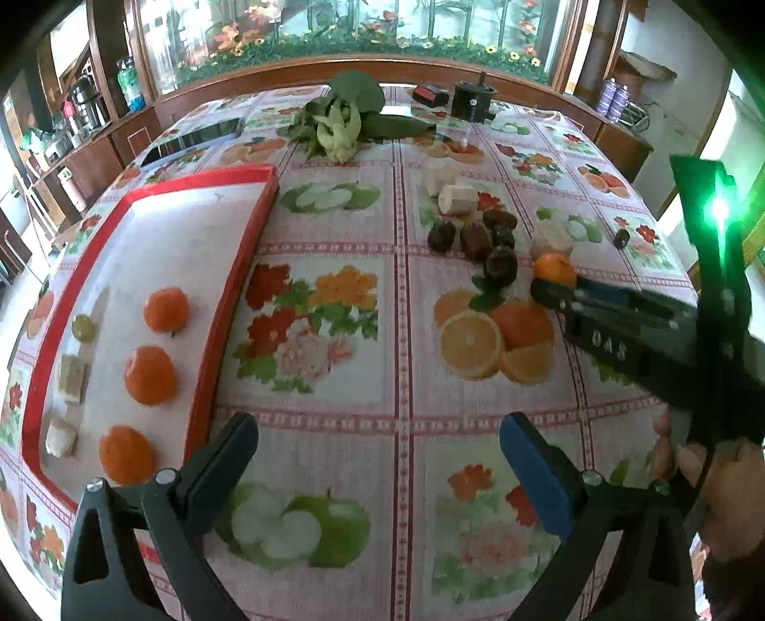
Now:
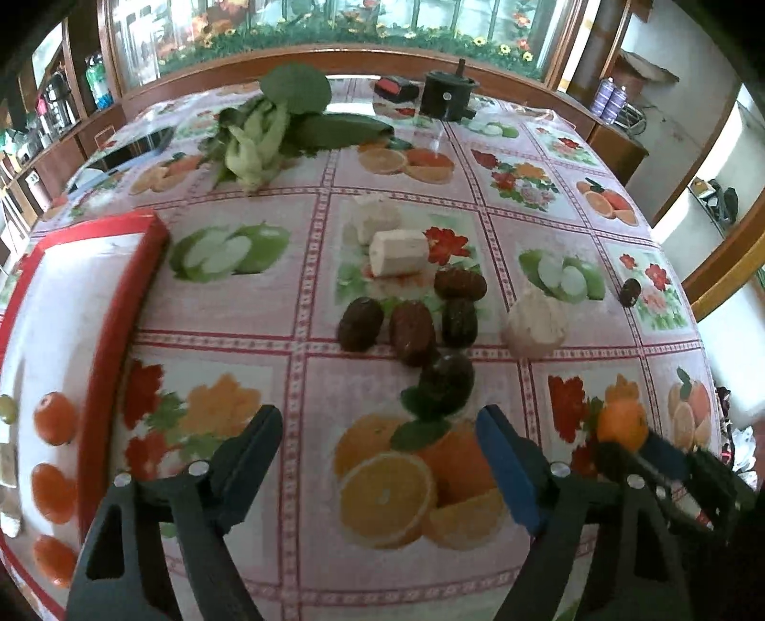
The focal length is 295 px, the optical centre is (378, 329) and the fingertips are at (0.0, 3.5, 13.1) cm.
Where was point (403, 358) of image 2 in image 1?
[471, 257]
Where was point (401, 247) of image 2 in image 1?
[462, 194]
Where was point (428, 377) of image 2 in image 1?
[490, 261]
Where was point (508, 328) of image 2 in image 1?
[533, 244]
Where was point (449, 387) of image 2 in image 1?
[505, 266]
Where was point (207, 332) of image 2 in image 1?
[327, 242]
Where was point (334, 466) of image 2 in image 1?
[434, 319]
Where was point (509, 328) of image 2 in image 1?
[534, 244]
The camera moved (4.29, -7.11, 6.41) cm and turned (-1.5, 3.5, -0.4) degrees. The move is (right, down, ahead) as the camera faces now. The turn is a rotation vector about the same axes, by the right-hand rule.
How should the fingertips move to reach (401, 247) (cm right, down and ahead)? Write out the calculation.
In image 1: (462, 194)
Lens distortion: too large to triangulate
Depth ≈ 14.8 cm
Right of the camera = (x - centre x) · depth / focal length = (401 - 378) · 14.8 / 295 = 1.2 cm
Down from the camera = (y - centre y) · depth / focal length = (247 - 329) · 14.8 / 295 = -4.1 cm
Offset = (right, down, depth) - fingertips = (1.2, -4.1, 14.8) - (0.0, 3.5, 13.1) = (1.2, -7.6, 1.7) cm
Between the fingers? no
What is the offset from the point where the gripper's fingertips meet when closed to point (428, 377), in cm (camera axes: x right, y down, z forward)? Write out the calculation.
In image 1: (490, 261)
Lens distortion: too large to triangulate
Depth ≈ 12.4 cm
Right of the camera = (x - centre x) · depth / focal length = (428 - 378) · 12.4 / 295 = 2.1 cm
Down from the camera = (y - centre y) · depth / focal length = (377 - 329) · 12.4 / 295 = 2.0 cm
Offset = (right, down, depth) - fingertips = (2.1, 2.0, 12.4) - (0.0, 3.5, 13.1) = (2.1, -1.5, -0.7) cm
Between the fingers? maybe
